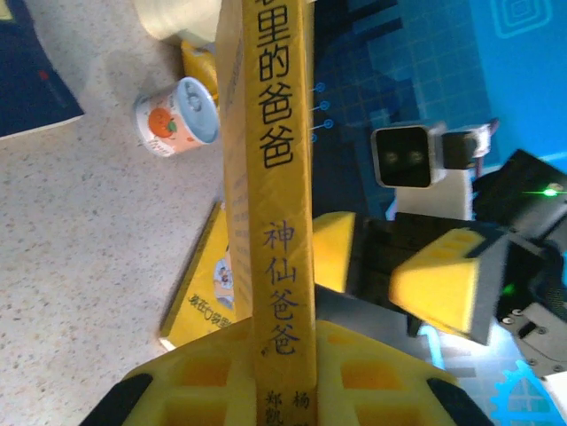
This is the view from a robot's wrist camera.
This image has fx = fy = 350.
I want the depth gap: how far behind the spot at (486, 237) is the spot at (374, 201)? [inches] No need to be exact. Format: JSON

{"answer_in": 19}

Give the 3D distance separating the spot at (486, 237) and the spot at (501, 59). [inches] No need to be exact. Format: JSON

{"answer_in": 21}

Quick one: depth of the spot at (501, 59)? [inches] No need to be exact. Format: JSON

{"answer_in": 22}

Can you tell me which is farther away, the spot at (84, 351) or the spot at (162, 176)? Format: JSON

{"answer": "spot at (162, 176)"}

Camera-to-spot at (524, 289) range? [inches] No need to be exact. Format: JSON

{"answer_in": 10}

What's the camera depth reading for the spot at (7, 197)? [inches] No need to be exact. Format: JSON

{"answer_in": 10}

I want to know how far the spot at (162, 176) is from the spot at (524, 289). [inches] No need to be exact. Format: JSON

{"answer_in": 14}

